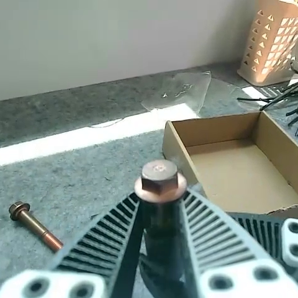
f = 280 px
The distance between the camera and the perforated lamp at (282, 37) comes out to 51.4 centimetres.
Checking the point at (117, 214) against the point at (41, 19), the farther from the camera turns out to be the point at (41, 19).
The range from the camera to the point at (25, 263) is 26.2 centimetres.
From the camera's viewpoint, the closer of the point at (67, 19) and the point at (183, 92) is the point at (67, 19).
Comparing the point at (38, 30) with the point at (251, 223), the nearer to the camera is the point at (251, 223).
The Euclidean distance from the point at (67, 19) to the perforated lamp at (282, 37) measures 38.2 centimetres.
